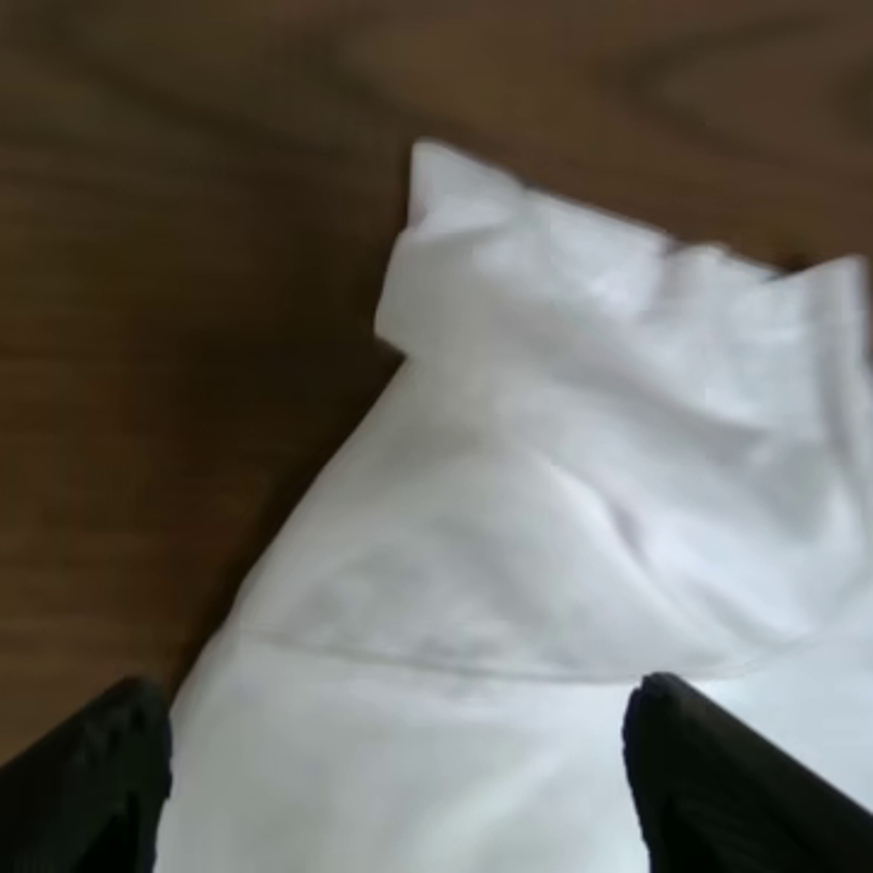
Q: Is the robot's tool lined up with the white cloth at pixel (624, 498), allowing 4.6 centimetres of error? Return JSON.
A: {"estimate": false}
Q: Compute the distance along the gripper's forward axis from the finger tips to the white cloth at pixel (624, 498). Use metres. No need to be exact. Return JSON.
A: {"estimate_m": 0.13}
